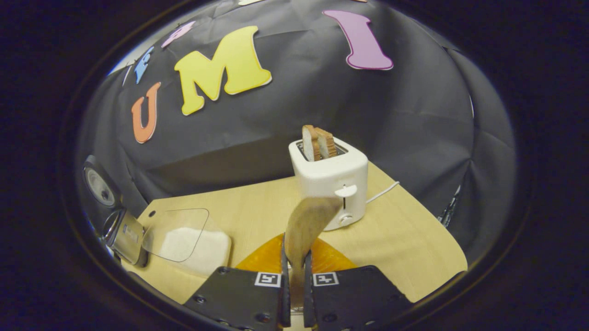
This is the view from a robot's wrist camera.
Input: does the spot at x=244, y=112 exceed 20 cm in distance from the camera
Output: Yes.
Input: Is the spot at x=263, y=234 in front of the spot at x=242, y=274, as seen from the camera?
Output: No.
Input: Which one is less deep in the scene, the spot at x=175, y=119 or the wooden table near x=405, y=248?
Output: The wooden table near x=405, y=248.
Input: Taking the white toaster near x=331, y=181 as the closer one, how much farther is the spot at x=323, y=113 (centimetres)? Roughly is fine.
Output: 15 cm.
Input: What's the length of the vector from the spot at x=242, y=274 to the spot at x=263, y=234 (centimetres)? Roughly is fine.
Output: 25 cm.
